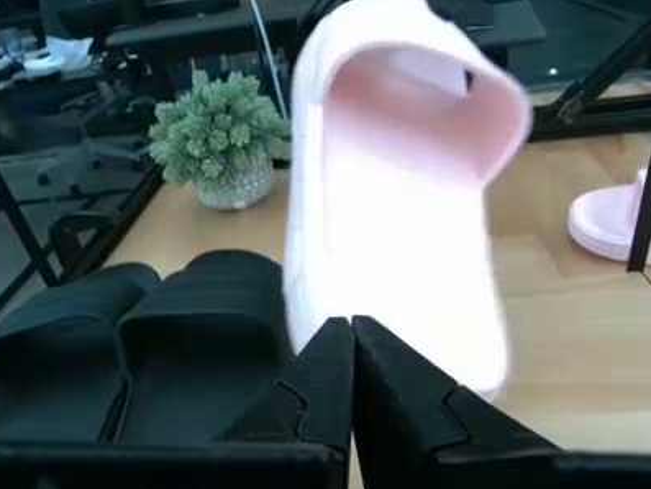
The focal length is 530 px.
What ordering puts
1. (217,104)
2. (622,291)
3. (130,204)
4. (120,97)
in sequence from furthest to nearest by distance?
(120,97)
(130,204)
(217,104)
(622,291)

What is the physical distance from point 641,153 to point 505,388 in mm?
433

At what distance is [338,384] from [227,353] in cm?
22.5

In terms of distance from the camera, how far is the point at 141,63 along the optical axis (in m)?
1.056

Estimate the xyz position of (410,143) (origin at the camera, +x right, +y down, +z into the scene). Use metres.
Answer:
(0.044, -0.052, 0.279)

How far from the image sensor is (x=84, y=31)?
78.35 inches

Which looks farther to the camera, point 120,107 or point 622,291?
point 120,107

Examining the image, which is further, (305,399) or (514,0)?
(514,0)

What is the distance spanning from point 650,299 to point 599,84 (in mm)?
379

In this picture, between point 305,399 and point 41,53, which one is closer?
point 305,399

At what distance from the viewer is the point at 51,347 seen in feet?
0.972

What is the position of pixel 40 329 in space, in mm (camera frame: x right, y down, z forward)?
(-163, 48, 295)

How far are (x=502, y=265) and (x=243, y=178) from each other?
0.279 metres

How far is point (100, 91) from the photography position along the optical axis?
3035mm

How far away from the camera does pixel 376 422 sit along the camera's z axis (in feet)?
0.265

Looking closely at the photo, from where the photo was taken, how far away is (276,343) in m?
0.278

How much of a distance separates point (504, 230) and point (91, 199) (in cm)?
288.2

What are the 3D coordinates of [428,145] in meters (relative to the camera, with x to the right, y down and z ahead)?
(0.053, -0.051, 0.279)

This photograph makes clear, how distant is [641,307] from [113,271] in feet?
1.135

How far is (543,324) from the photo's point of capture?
33.1 cm

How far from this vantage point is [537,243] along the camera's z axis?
1.571 feet

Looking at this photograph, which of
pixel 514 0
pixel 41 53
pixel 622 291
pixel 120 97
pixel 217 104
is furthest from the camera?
pixel 120 97

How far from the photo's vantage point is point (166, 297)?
28.7cm
